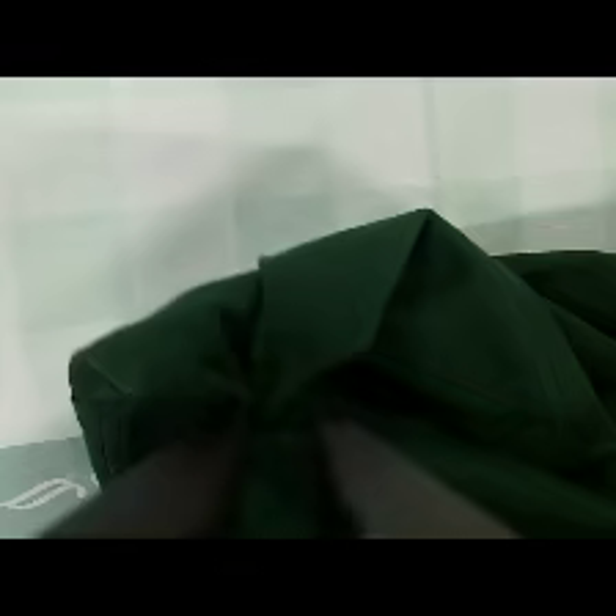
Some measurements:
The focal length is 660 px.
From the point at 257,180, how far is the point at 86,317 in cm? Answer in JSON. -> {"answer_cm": 7.8}
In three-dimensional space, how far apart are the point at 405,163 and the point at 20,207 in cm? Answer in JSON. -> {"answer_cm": 14.0}
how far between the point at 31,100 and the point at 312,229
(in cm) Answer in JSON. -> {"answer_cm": 10.6}
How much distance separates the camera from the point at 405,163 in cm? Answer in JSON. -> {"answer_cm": 25.3}
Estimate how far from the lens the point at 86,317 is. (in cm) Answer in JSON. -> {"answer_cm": 23.0}
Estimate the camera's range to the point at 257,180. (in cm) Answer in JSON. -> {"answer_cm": 24.0}
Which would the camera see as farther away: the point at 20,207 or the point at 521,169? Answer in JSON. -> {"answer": "point at 521,169"}
